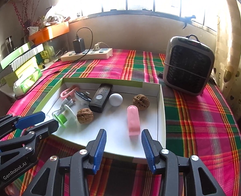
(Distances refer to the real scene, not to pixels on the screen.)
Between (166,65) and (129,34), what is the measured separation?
37.2cm

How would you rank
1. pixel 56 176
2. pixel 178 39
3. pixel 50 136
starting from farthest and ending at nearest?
pixel 178 39 > pixel 50 136 > pixel 56 176

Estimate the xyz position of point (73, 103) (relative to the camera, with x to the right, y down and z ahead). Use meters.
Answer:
(-0.103, 0.012, 0.212)

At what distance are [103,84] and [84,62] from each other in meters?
0.229

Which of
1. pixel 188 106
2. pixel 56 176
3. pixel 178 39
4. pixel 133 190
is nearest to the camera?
pixel 56 176

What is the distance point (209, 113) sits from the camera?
177 millimetres

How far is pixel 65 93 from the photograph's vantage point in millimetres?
218

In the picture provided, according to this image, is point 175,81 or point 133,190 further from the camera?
point 175,81

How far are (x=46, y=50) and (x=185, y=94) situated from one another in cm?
68.6

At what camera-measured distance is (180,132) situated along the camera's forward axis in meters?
0.152

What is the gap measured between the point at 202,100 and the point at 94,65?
35.6 centimetres

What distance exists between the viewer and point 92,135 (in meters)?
0.158

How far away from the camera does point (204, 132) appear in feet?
0.474

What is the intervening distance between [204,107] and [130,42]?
0.472m

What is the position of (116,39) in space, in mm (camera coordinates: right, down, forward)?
(-21, -322, 510)

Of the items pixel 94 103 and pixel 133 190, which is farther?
pixel 94 103

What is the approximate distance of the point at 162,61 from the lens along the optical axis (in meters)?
0.377

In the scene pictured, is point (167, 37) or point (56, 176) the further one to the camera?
point (167, 37)

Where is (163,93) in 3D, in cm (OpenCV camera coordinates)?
(10.2, -1.2, 22.8)

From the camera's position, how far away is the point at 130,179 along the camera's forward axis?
10.7 cm

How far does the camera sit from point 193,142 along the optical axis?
0.135 m

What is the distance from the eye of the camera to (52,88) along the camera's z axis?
0.672 feet

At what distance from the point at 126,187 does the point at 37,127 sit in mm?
138
